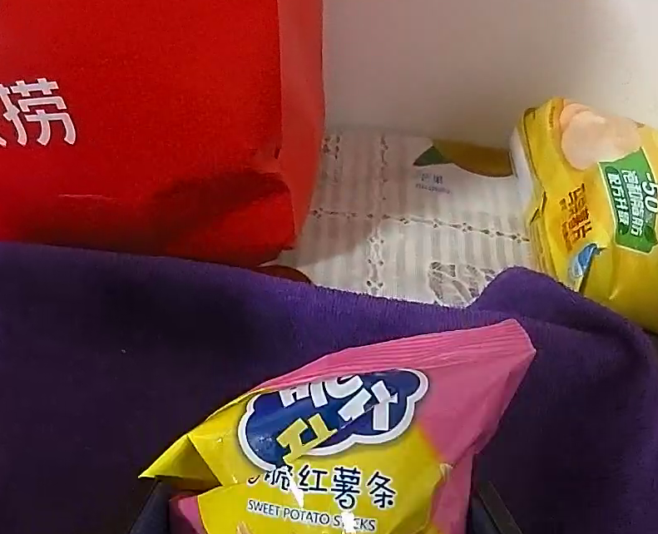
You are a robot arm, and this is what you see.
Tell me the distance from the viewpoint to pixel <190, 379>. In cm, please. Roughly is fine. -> Its depth is about 16 cm.
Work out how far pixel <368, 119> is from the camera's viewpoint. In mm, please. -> Roughly 276 mm from the viewpoint.
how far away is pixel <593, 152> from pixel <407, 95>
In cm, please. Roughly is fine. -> About 11 cm apart.
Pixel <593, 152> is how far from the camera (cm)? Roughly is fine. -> That's 19 cm.
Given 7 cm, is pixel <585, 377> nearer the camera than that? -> no
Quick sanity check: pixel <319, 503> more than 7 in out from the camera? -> no
